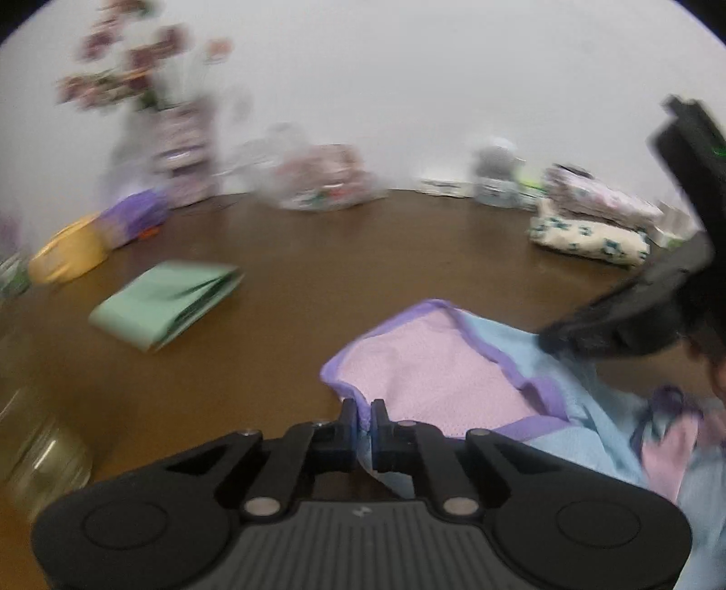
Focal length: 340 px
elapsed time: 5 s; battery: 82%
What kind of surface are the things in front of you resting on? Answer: A brown tabletop
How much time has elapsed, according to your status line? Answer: The elapsed time is 5 s.
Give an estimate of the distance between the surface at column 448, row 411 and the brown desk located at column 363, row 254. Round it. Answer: Approx. 9in
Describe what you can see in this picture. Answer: A black gripper holds the edge of a pink, purple and light blue cloth, with another black gripper at the right, a folded green cloth to the left, and flowers in a vase and other blurry items near a white wall.
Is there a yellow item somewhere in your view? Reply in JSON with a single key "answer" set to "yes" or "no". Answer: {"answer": "yes"}
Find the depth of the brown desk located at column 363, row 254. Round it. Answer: Approx. 14in
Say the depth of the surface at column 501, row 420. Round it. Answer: Approx. 7in
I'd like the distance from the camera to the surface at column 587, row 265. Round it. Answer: Approx. 14in
